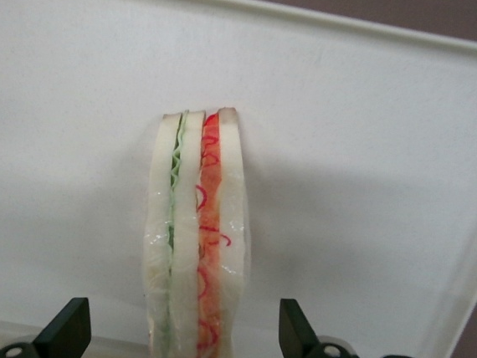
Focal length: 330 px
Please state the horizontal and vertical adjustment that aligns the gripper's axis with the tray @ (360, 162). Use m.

0.11 m to the right; 0.07 m up

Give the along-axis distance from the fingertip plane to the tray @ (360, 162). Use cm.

6 cm

